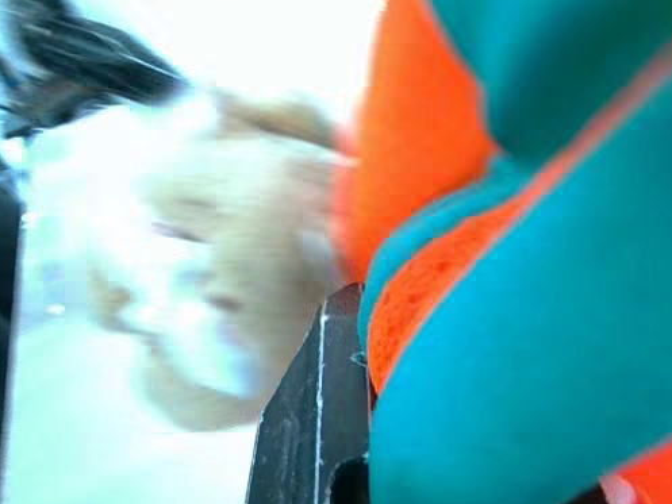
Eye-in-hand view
Q1. What distance is the spot at (29, 374) from the camera at?
A1. 32.6 cm

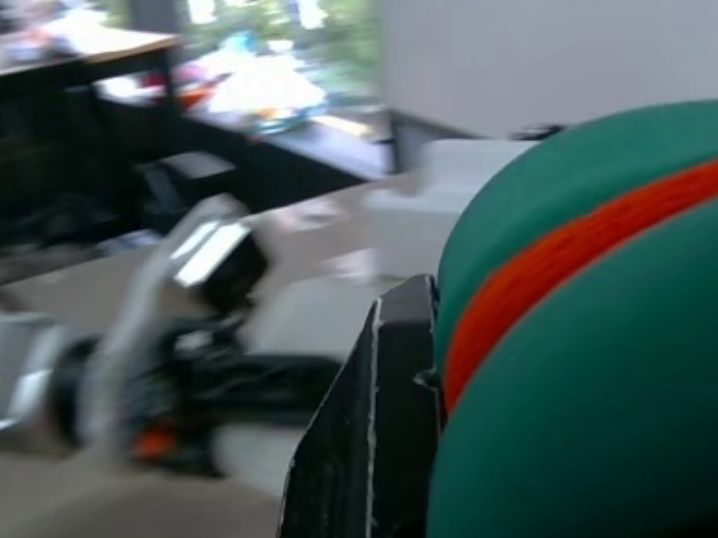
Q2. What distance is the spot at (667, 191) from the camera at?
A2. 6.1 cm

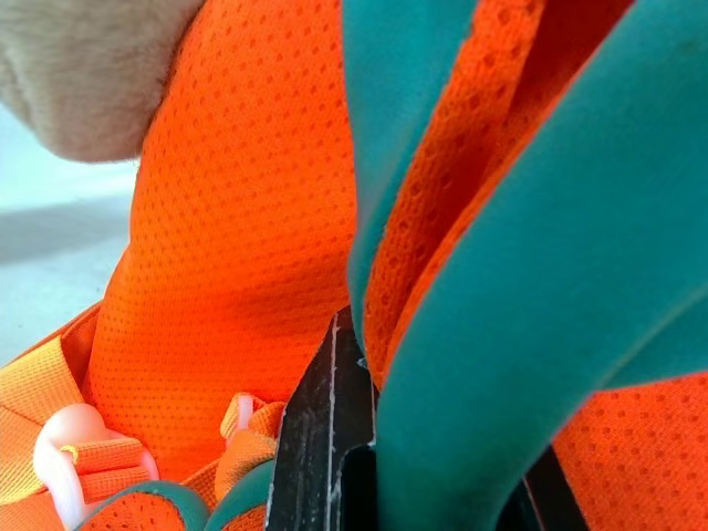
Q3. What distance is the spot at (227, 271) from the camera at?
A3. 10.3 cm

